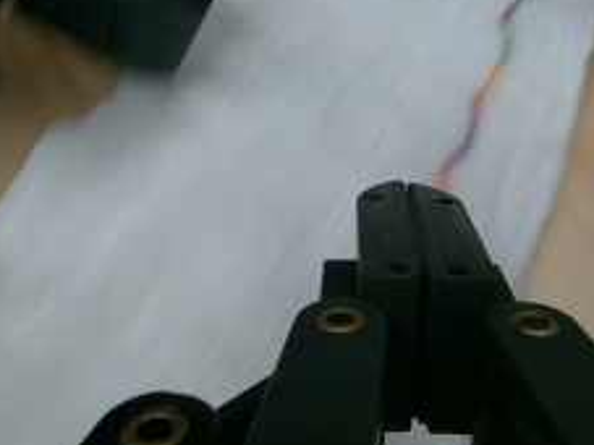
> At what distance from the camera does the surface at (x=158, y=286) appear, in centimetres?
The surface at (x=158, y=286) has a depth from the camera of 15.4 cm.
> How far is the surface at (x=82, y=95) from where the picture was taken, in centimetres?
The estimated depth of the surface at (x=82, y=95) from the camera is 19.5 cm.
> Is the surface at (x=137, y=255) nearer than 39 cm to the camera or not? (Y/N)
Y.
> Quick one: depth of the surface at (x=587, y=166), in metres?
The camera is separated from the surface at (x=587, y=166) by 0.149 m.
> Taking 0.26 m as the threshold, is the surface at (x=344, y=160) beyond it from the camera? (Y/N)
N.
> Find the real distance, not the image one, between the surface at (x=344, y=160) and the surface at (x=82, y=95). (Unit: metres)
The direct distance between the surface at (x=344, y=160) and the surface at (x=82, y=95) works out to 0.093 m.
